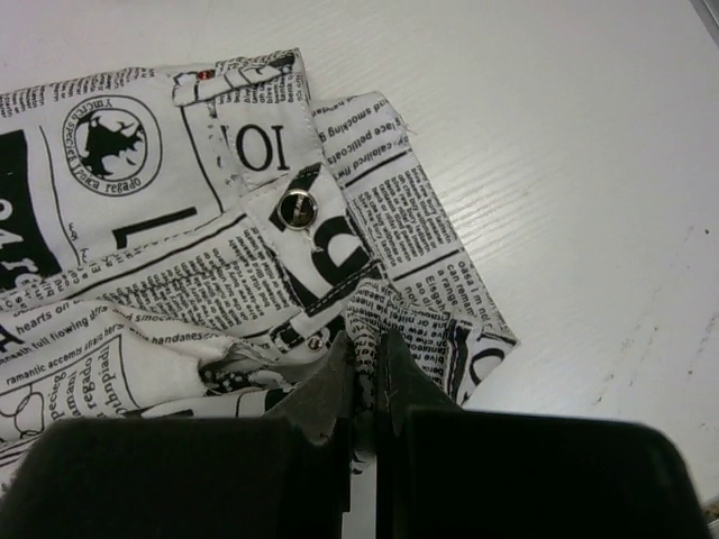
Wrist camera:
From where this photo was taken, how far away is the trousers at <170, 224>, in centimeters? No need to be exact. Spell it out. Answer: Nineteen centimetres
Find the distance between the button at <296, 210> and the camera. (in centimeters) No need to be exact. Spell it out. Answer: Nineteen centimetres
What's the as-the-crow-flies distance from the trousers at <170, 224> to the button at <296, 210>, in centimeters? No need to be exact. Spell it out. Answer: Six centimetres
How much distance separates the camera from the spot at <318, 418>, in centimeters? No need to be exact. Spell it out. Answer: Eight centimetres
